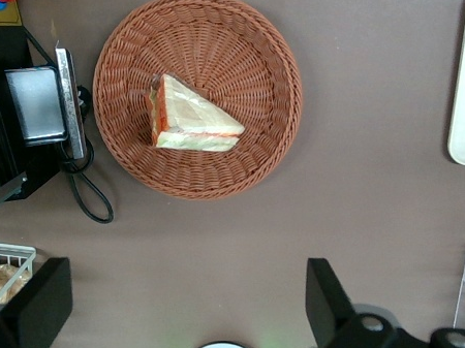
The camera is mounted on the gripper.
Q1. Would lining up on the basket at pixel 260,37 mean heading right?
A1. yes

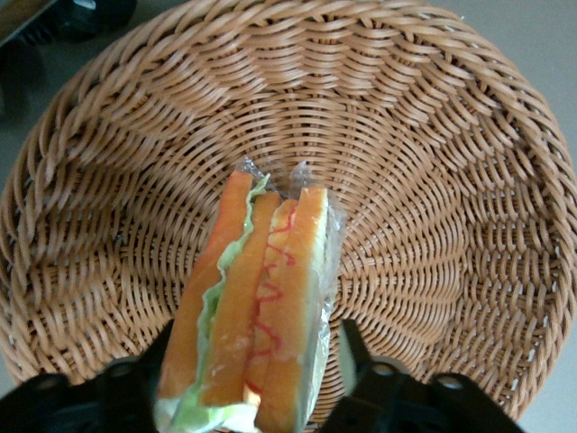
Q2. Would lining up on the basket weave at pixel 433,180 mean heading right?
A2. yes

